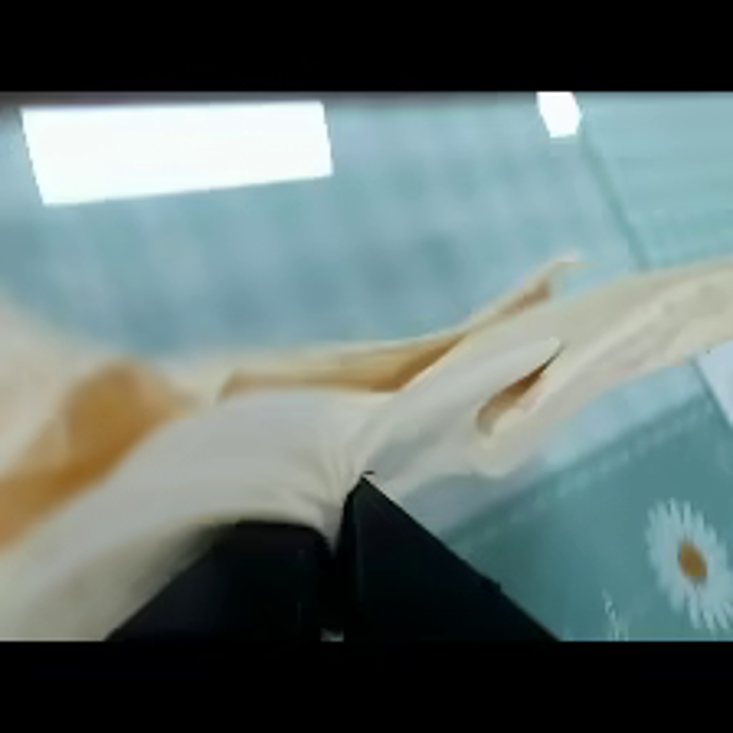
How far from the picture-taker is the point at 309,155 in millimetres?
696

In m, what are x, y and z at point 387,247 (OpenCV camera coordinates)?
(0.042, -0.120, 0.711)

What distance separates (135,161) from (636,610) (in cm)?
58.3

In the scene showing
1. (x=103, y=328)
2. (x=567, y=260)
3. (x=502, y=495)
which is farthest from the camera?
(x=567, y=260)

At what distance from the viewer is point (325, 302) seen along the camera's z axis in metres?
0.66

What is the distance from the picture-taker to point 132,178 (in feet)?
1.92

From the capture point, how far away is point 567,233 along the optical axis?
85.4 cm

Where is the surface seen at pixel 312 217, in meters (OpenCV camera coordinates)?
(-0.025, -0.139, 0.673)

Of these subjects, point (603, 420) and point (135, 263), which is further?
point (603, 420)

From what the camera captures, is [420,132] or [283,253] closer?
[283,253]

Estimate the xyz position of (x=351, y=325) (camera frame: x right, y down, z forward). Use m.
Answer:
(0.009, -0.046, 0.667)

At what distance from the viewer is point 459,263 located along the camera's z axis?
0.75 metres

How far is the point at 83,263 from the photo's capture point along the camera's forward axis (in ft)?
1.82

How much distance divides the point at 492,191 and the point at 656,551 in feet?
1.29

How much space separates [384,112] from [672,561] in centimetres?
51.6

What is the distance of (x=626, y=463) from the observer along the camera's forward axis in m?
0.79

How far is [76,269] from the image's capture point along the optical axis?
0.55m

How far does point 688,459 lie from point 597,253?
24.4 centimetres

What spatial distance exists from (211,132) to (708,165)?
29.09 inches

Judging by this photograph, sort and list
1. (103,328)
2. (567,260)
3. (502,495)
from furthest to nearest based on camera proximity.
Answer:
(567,260), (502,495), (103,328)

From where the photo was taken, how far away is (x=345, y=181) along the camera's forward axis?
70.1cm

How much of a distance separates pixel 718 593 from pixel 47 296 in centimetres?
67.9

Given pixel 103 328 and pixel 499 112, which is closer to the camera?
pixel 103 328
